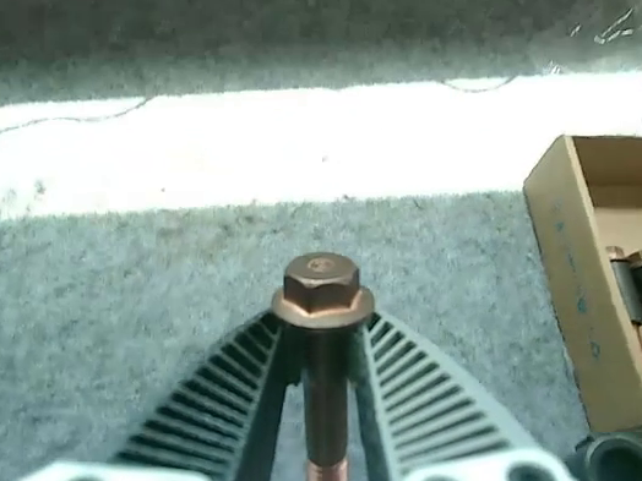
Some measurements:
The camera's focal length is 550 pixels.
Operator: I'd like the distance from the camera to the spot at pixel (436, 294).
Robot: 305 mm.
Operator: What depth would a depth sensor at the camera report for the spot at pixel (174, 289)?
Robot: The camera is 291 mm from the spot at pixel (174, 289).
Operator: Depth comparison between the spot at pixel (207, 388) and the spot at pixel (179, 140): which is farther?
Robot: The spot at pixel (179, 140) is further.
